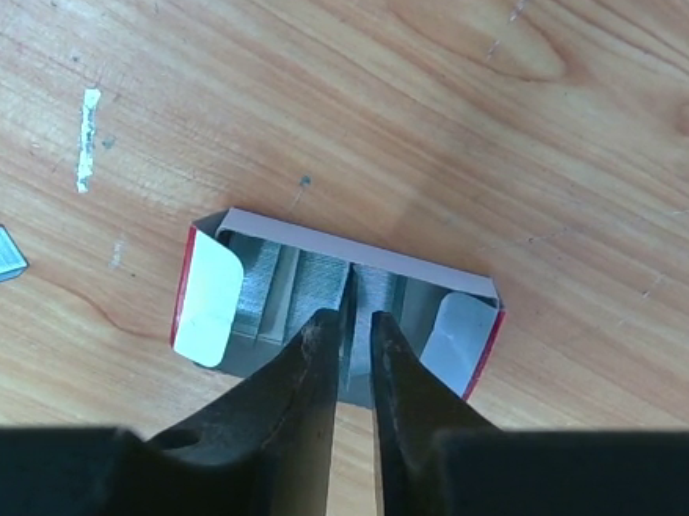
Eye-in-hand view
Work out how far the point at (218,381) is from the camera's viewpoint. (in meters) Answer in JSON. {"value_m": 0.177}
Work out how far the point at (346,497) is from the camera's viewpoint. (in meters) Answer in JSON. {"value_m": 0.198}
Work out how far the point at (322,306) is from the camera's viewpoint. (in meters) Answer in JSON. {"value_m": 0.151}
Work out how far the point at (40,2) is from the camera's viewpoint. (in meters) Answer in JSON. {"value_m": 0.129}
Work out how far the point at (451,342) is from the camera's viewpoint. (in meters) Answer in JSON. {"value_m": 0.147}
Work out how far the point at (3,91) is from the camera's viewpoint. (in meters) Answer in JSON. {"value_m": 0.139}
